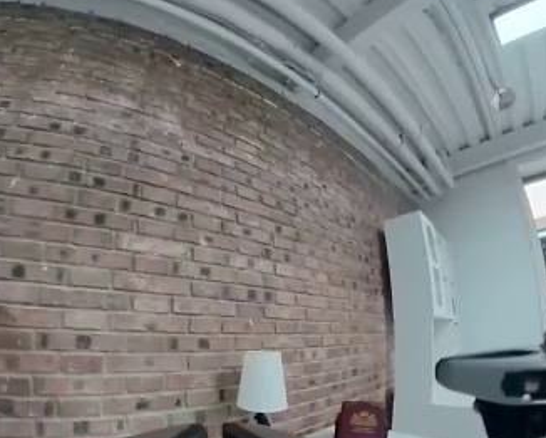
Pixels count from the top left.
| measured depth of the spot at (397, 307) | 59.8 in |
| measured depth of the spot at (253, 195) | 43.0 in |
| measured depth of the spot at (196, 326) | 27.8 in |
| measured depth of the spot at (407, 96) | 71.7 in |
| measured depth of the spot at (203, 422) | 23.2 in |
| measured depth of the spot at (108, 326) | 20.9 in |
